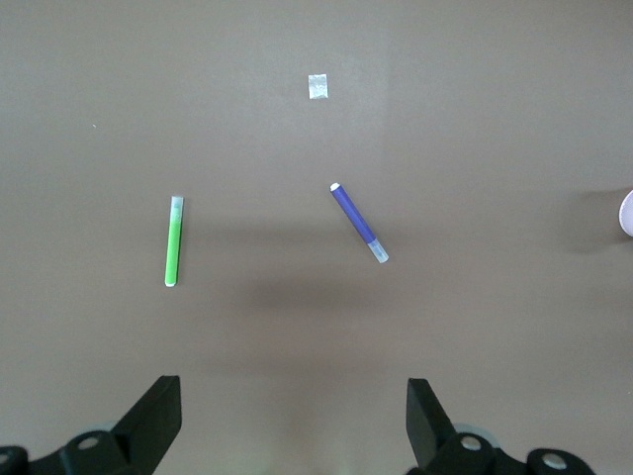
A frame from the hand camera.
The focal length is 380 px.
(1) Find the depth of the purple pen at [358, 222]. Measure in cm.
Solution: Looks like 53.6 cm.
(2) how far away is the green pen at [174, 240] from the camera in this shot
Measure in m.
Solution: I'd estimate 0.545 m.
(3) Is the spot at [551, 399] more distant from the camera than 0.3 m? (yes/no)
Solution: yes
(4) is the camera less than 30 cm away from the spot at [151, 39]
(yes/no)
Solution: no
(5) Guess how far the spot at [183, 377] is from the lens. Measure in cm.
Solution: The camera is 60.6 cm from the spot at [183, 377].
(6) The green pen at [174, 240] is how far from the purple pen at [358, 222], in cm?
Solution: Around 26.2 cm.
